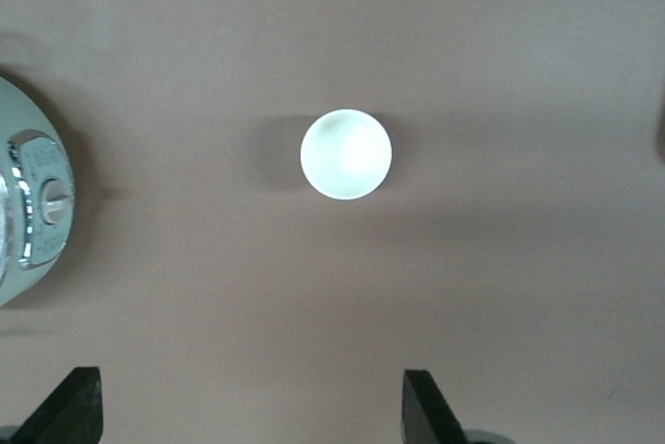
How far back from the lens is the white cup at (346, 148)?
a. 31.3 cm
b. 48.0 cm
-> b.
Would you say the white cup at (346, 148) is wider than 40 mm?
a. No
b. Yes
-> b.
